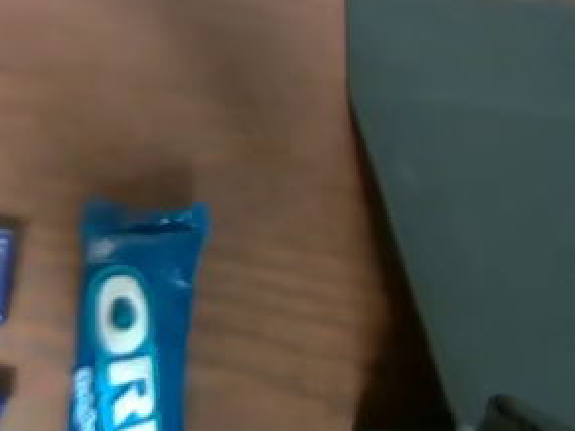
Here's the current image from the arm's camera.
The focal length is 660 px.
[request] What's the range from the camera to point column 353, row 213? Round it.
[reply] 32 cm or so.
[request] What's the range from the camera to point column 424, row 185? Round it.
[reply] 30 cm or so.
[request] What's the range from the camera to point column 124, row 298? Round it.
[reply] 24 cm or so.
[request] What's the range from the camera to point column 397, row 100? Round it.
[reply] 34 cm or so.
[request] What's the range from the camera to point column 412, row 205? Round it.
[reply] 29 cm or so.
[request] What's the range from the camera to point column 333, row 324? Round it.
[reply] 31 cm or so.
